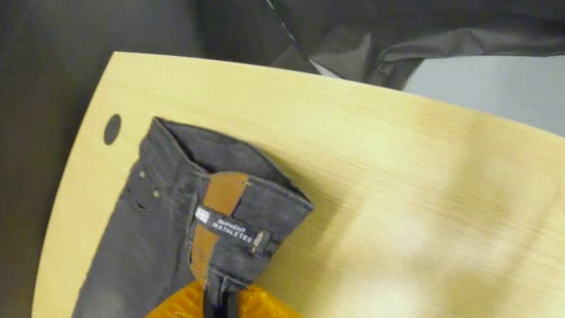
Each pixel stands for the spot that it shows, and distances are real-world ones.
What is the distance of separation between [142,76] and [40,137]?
0.952 feet

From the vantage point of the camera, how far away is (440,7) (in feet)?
2.435

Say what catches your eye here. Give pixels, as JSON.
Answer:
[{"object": "waistband", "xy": [236, 219]}]

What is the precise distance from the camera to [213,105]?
371 millimetres

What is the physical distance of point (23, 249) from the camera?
1.765 feet

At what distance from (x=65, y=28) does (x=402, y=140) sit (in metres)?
0.641

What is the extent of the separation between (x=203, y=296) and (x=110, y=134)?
482mm

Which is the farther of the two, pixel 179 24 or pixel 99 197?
pixel 179 24

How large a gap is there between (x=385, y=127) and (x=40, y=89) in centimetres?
62.5

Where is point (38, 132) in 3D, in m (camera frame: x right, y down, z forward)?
(-0.505, -0.061, 0.505)

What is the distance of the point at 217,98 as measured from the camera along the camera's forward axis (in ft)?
1.217

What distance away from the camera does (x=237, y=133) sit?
1.123ft

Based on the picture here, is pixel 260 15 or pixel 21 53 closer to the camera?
pixel 21 53

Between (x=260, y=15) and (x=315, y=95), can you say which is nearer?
(x=315, y=95)

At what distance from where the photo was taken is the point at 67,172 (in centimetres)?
57.2

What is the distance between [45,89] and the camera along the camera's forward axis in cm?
48.7

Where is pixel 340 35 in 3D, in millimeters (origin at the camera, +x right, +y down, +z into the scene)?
(206, -447, 935)

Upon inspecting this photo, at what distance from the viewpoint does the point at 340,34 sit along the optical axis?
93.2 centimetres
